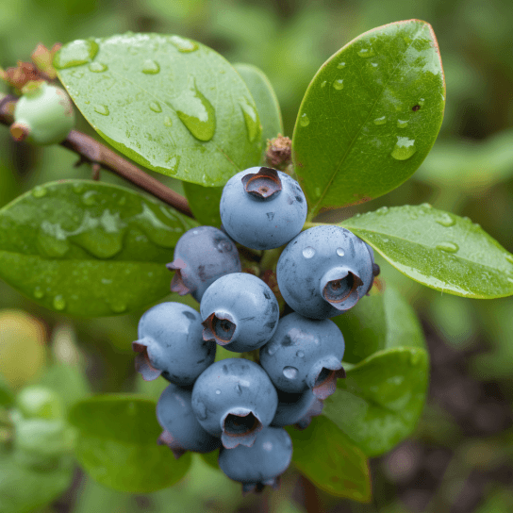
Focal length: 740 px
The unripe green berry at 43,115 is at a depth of 12.5 cm.
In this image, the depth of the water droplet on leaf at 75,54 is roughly 11.2 cm.
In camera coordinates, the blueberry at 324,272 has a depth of 10.0 cm.
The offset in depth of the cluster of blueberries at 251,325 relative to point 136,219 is -2.9 cm.
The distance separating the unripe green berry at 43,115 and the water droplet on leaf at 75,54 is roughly 1.7 cm.
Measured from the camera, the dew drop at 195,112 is 11.4 cm away.
